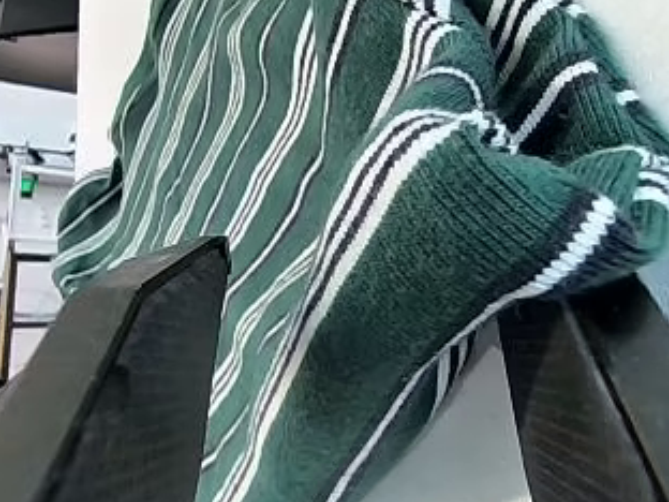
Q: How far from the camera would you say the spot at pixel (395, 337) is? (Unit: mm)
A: Around 86 mm
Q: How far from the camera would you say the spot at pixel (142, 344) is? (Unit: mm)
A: Around 69 mm
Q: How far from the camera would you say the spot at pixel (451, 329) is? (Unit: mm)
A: Around 78 mm
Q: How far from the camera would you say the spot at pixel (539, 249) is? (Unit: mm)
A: Around 67 mm
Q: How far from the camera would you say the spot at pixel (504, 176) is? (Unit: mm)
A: Around 68 mm
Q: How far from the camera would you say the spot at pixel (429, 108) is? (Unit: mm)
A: Around 83 mm
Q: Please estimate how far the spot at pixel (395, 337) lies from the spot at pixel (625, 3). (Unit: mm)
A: Around 57 mm
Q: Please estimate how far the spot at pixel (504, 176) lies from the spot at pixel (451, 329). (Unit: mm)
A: Around 20 mm
